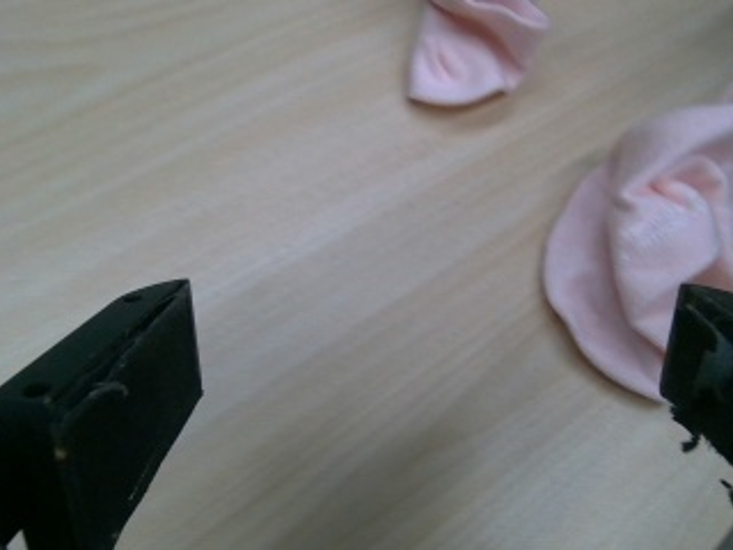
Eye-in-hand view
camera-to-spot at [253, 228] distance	16 centimetres
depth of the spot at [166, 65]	19 centimetres
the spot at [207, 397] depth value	14 centimetres
